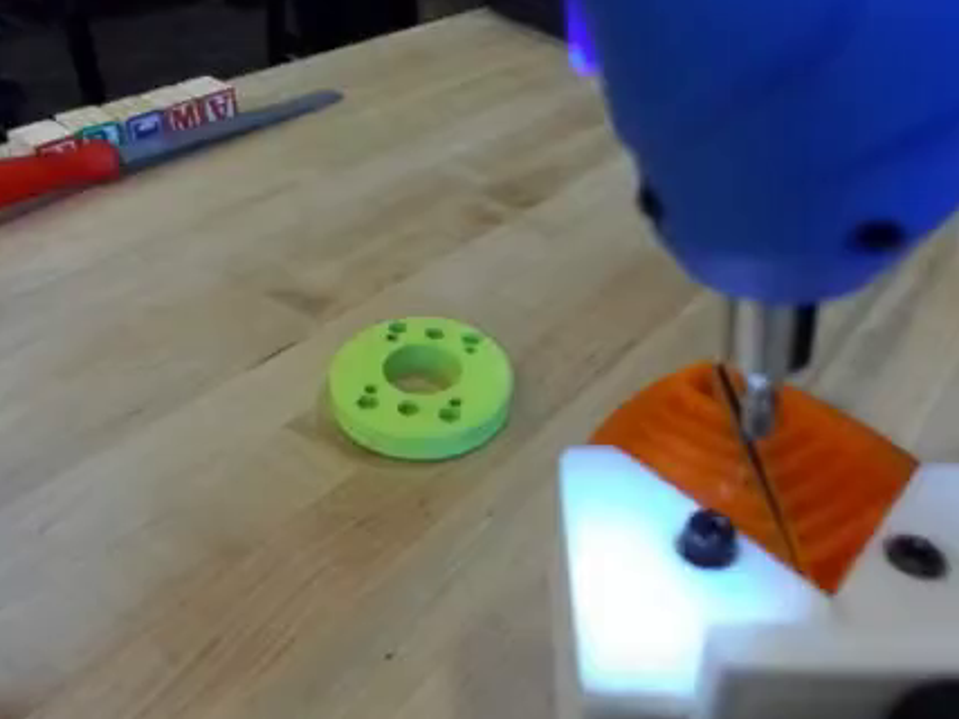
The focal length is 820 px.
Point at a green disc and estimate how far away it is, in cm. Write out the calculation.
Location: (421, 376)
Edges: (329, 388), (510, 388)
Size in the image = 510 - 329 = 181 px
Physical size ≈ 8.6 cm
Depth = focal length · physical size / size in the image = 820 · 8.6 / 181 = 39.0 cm
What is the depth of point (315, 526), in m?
0.34
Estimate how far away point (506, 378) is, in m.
0.40
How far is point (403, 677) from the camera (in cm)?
29.5
